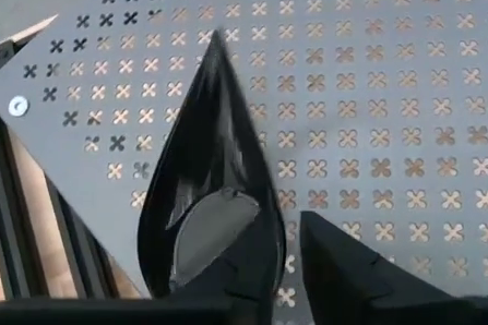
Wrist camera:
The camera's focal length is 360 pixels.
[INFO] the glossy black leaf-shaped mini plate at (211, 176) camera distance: 4.8 inches
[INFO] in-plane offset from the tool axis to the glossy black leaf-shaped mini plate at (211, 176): left 1.0 inches / up 0.4 inches
